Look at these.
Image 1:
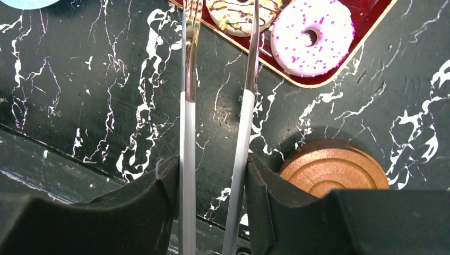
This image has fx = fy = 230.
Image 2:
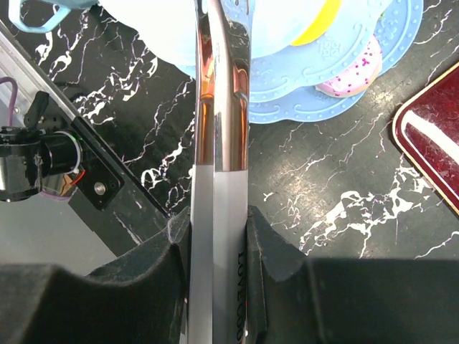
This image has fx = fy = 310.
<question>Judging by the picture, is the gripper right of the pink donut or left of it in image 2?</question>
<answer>left</answer>
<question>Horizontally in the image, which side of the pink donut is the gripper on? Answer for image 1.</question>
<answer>left</answer>
